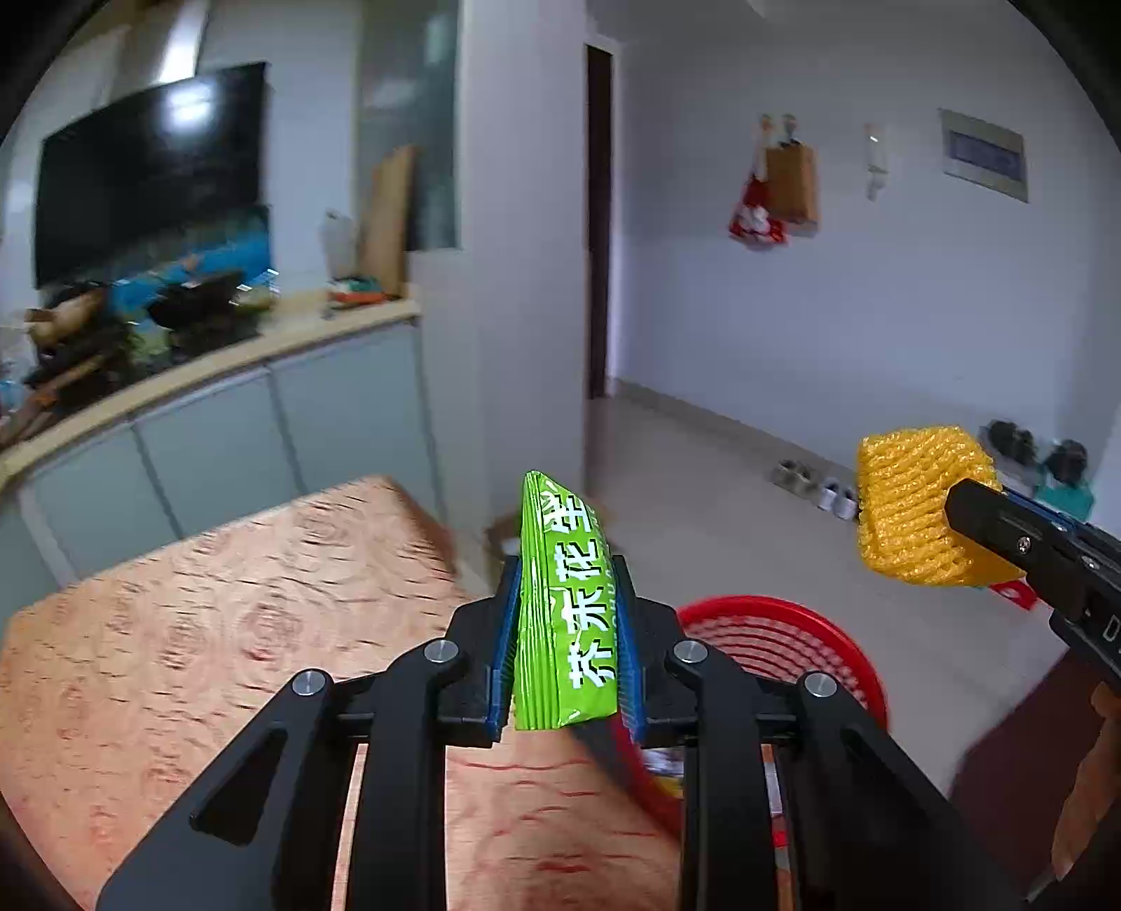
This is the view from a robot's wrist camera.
Q: Where in the image can you see the white pillar?
A: [518, 279]
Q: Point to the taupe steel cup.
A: I'd need a view that shows the taupe steel cup, and this one doesn't.
Q: Locate a red basket and estimate the distance from the camera (inches).
A: [784, 638], 12.2 in
Q: Where in the image can you see the wooden table?
A: [232, 631]
